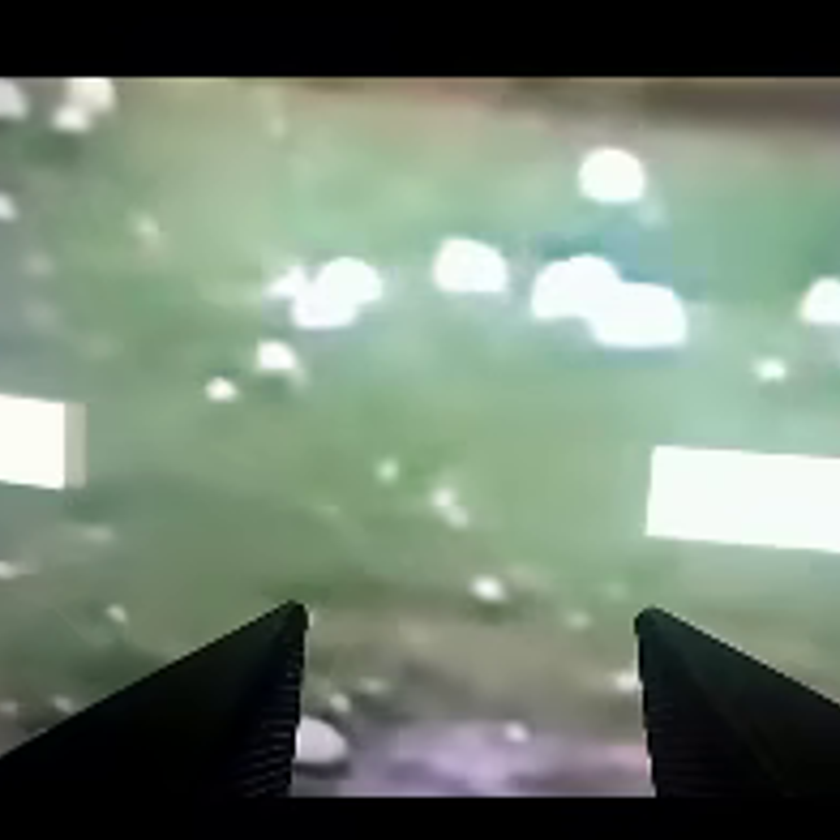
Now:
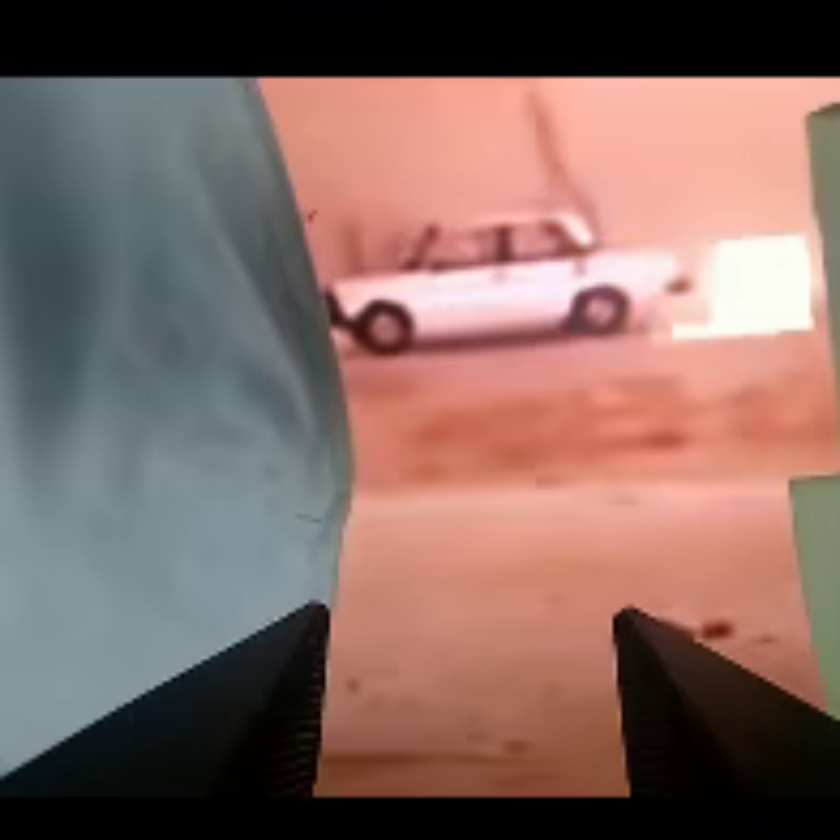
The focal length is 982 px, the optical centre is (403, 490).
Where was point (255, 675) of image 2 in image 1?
on the gripper
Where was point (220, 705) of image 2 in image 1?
on the gripper
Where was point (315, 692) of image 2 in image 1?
on the gripper
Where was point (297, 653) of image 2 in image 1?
on the gripper
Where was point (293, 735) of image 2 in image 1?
on the gripper
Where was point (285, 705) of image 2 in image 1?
on the gripper
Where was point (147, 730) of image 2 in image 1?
on the gripper
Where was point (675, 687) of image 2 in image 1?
on the gripper
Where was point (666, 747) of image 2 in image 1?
on the gripper
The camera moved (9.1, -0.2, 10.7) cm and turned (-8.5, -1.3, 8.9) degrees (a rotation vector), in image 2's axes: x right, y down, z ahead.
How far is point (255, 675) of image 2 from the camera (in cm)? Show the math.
Match in image 1: it moves with the camera, so can't triangulate
Depth: about 13.4 cm
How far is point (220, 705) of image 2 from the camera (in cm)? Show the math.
Match in image 1: it moves with the camera, so can't triangulate
Depth: about 12.3 cm
